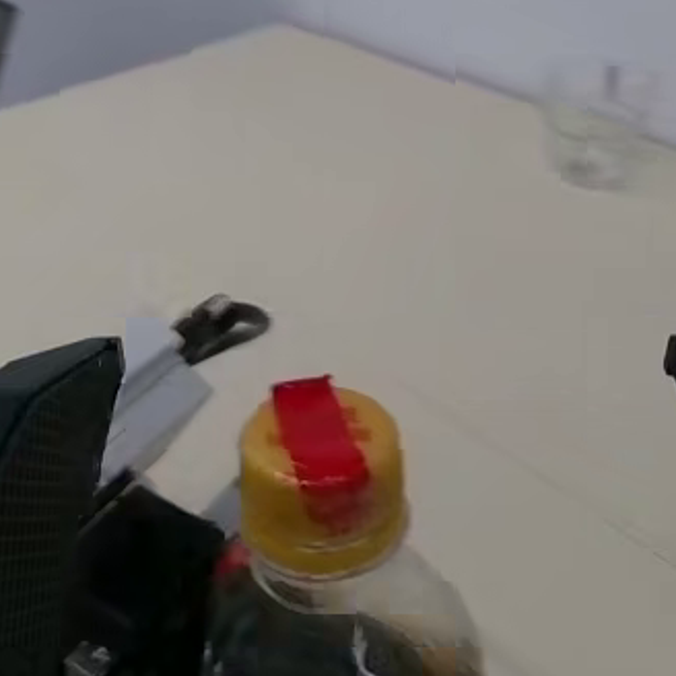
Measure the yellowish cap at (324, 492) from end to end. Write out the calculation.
Real size ≈ 3.2 cm
Opposite edges: (324, 378), (324, 576)
Apparent size = 576 - 378 = 198 px
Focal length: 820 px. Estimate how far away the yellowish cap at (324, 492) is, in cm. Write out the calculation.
Distance from the camera = focal length * real size / apparent size = 820 * 3.2 / 198 = 13.3 cm
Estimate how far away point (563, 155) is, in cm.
66.7
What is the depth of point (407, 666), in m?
0.14
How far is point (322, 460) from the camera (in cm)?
12.3
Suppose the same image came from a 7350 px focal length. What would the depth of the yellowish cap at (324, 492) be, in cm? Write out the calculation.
Distance from the camera = focal length * real size / apparent size = 7350 * 3.2 / 198 = 118.8 cm
